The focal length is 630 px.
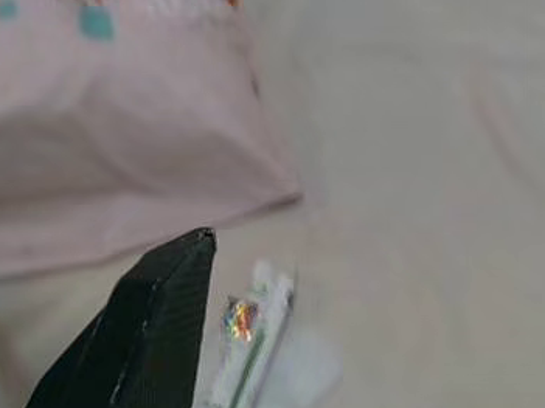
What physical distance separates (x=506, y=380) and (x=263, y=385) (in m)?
0.152

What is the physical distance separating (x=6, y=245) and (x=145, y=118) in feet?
0.457

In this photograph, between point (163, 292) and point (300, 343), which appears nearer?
point (163, 292)

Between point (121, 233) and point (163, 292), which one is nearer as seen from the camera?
point (163, 292)

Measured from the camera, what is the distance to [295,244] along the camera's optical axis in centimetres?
46.6

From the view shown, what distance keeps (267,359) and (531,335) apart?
173mm

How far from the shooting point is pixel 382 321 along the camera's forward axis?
0.422m

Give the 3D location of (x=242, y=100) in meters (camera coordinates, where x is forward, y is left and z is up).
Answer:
(0.463, 0.021, 0.075)

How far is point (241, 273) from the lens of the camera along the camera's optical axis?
457mm

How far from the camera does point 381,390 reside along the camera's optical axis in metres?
0.395

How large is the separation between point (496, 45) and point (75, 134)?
1.264ft

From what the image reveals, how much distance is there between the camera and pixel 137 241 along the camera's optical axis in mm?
477

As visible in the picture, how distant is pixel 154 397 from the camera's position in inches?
3.24

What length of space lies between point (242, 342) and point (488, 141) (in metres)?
0.257

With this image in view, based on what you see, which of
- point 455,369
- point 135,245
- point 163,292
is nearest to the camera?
point 163,292

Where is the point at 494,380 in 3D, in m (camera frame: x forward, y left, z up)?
(0.390, -0.139, -0.111)

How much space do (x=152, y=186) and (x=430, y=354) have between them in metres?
0.228

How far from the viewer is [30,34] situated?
0.427 m

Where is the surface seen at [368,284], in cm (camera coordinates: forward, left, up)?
(44.0, -6.7, -5.6)

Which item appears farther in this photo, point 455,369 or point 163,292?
point 455,369

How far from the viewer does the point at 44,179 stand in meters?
0.457

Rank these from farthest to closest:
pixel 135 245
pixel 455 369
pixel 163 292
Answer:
pixel 135 245 > pixel 455 369 > pixel 163 292

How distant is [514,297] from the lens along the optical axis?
42.3 centimetres
